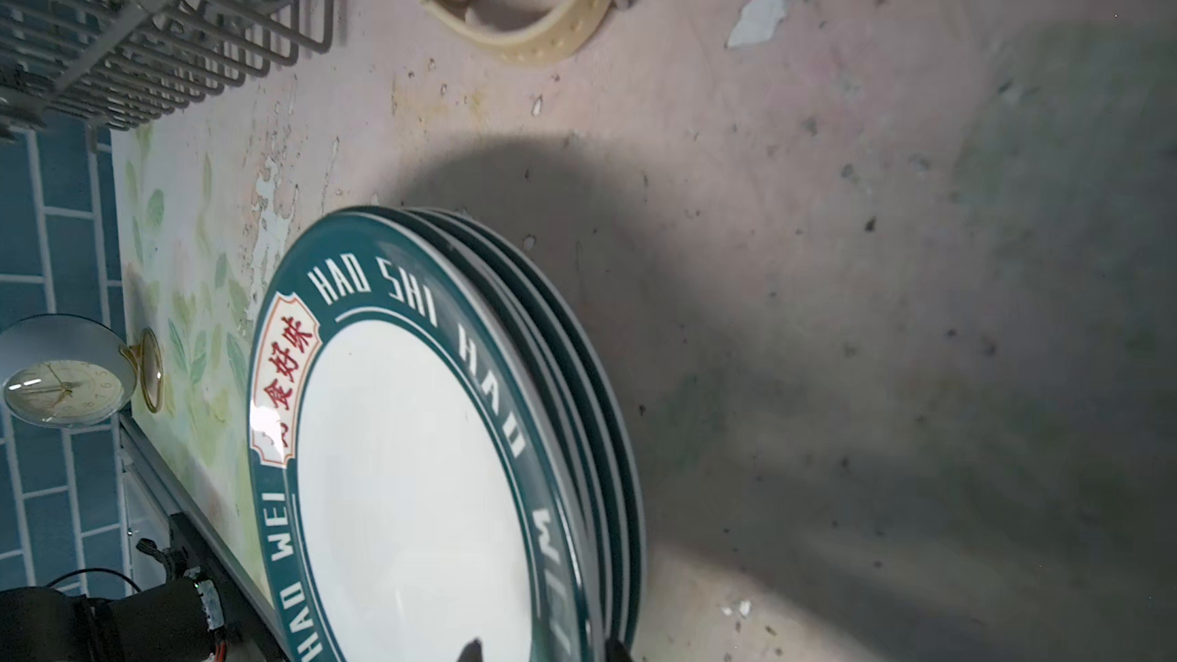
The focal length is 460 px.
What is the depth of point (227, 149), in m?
0.27
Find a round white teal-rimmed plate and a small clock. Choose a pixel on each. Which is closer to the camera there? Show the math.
Round white teal-rimmed plate: pixel (418, 515), depth ≈ 16.0 cm
Small clock: pixel (60, 371), depth ≈ 36.6 cm
Comparison: 16.0 < 36.6
Answer: round white teal-rimmed plate
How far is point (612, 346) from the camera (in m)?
0.13
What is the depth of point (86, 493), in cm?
52.8
